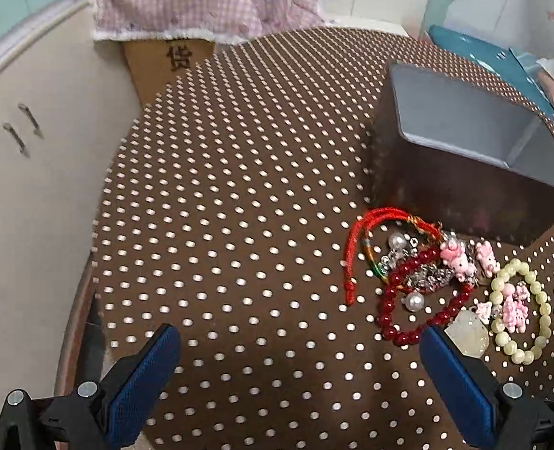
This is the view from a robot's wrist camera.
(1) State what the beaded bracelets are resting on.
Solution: The brown cloth with white dots
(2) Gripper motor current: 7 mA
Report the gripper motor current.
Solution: The gripper motor current is 7 mA.
(3) Roughly how much farther back than the open grey box @ (x=460, y=126) is point (x=197, y=54)?
Solution: Around 63.8 centimeters, I think.
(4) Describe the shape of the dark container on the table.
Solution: Rectangular box
(5) which one closer to camera, point (x=116, y=184) or point (x=91, y=161)?
Solution: Point (x=116, y=184) is closer to the camera.
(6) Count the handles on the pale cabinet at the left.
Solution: There are two handles on the cabinet.
